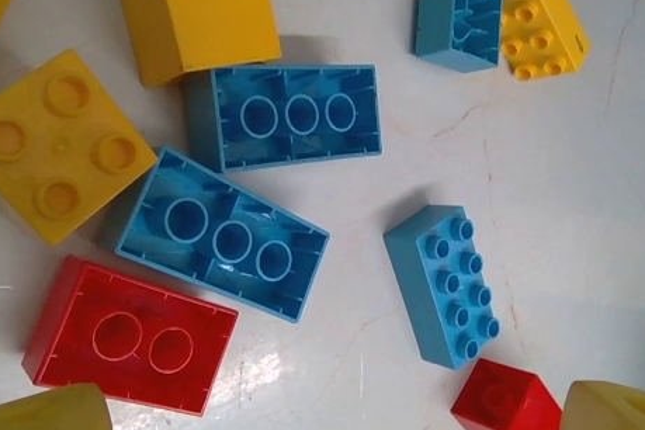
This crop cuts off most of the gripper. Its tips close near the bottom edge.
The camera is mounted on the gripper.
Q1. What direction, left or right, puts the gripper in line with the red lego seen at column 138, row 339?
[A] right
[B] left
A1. B

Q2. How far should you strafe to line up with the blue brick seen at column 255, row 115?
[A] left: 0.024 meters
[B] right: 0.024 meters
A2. A

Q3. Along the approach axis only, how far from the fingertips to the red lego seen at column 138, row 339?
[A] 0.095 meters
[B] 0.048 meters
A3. B

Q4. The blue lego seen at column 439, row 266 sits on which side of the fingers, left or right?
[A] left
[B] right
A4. B

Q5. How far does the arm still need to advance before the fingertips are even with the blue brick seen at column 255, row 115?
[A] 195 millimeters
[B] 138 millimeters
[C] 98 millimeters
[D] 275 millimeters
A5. C

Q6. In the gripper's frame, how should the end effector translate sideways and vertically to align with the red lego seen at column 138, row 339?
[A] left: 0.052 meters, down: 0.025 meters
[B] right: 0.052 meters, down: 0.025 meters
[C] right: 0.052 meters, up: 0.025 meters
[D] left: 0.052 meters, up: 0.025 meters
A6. A

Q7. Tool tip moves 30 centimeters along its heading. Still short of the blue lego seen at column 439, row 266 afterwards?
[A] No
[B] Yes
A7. A

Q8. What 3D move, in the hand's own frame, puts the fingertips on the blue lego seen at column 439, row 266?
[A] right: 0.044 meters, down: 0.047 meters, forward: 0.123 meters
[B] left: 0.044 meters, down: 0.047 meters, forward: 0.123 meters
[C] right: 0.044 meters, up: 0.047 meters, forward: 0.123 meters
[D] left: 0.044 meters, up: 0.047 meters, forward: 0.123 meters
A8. A

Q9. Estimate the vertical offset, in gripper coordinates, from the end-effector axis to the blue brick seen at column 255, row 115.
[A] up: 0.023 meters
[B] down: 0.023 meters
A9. A

